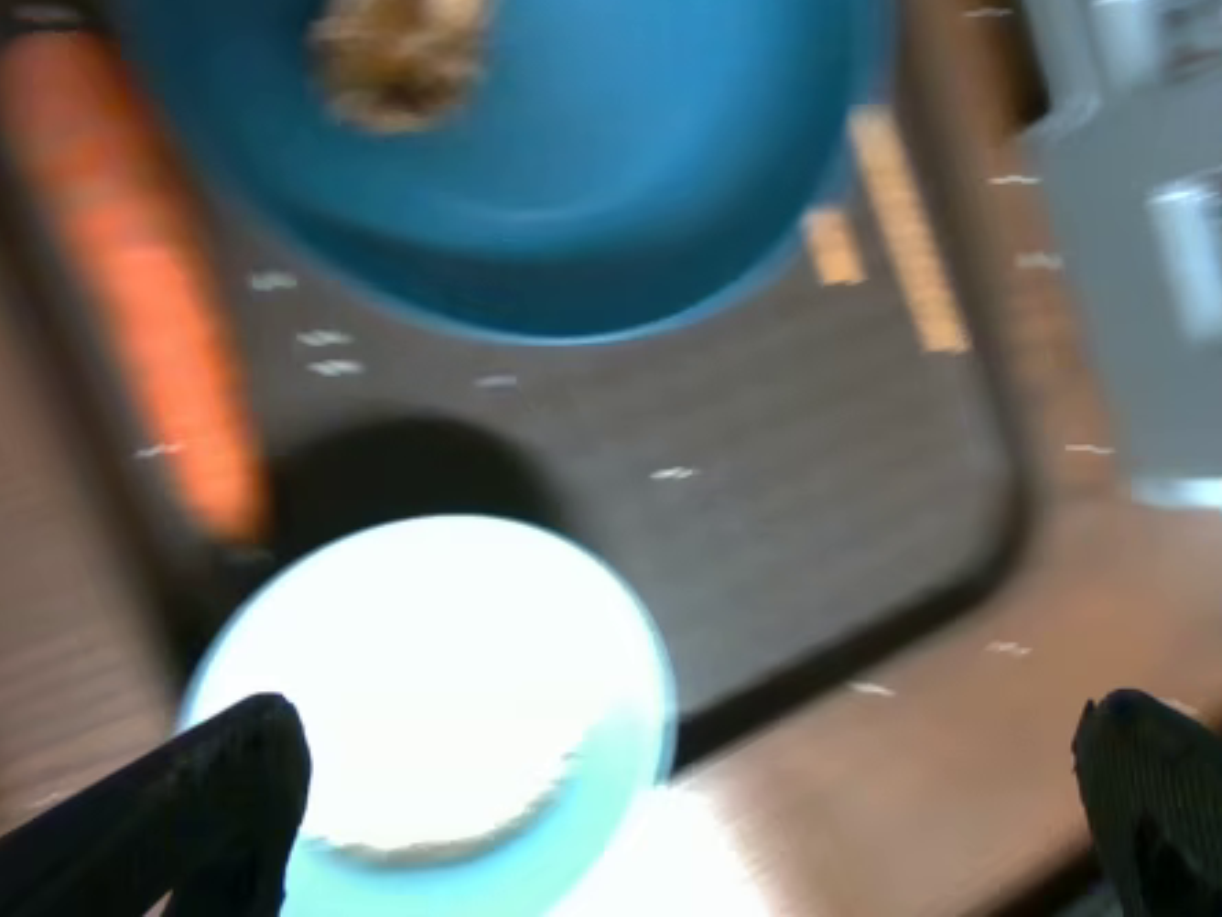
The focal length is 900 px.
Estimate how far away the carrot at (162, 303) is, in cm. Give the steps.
Physical span ≈ 13.4 cm
Endpoints: (32, 34), (265, 516)
Span in the image = √((265 − 32)² + (516 − 34)²) = 535 px
Distance = focal length × physical span / span in the image = 900 × 13.4 / 535 = 22.5 cm
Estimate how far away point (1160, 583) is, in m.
0.390
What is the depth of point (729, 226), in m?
0.278
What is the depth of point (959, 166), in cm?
34.5
